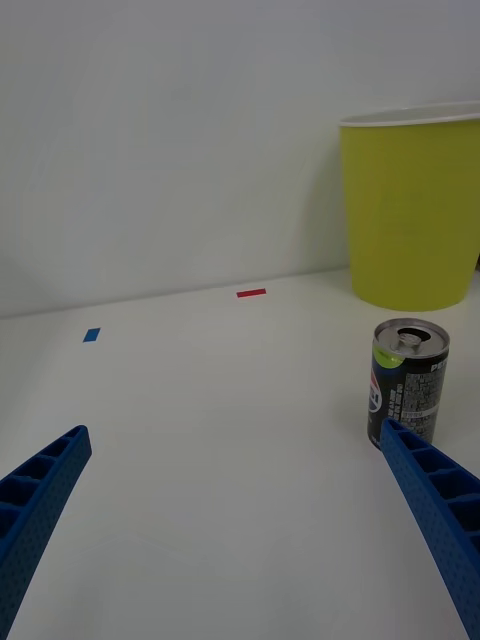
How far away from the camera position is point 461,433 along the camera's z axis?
334mm

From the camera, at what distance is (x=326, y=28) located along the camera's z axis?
498 millimetres

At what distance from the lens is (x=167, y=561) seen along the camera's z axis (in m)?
0.26

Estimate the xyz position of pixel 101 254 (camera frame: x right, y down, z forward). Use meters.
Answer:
(-0.220, -0.109, 0.630)

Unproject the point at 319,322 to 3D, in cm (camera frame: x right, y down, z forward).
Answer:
(10.9, 0.1, 52.9)

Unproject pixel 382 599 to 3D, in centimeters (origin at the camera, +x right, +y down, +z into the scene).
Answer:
(8.4, 16.2, 22.6)

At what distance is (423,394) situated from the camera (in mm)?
285

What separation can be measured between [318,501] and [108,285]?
50.0 centimetres

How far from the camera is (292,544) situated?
10.37 inches

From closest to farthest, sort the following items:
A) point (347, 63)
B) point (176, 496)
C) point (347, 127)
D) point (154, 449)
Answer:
point (176, 496) < point (154, 449) < point (347, 127) < point (347, 63)

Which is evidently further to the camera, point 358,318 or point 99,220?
point 99,220

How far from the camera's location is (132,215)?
60.0 cm

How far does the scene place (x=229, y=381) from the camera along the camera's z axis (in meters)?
0.44

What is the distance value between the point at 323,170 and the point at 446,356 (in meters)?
0.40

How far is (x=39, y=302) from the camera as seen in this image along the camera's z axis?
669mm

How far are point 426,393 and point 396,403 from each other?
2.3 cm

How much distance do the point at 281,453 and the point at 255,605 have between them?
0.12 meters

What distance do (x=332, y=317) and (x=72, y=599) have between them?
41.3 centimetres

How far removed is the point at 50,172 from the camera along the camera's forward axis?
0.56m

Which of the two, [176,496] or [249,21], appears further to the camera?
[249,21]

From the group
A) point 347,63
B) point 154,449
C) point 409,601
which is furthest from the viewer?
point 347,63

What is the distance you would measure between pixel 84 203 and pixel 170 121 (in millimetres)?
176

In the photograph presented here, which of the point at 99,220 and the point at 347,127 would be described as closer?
the point at 347,127
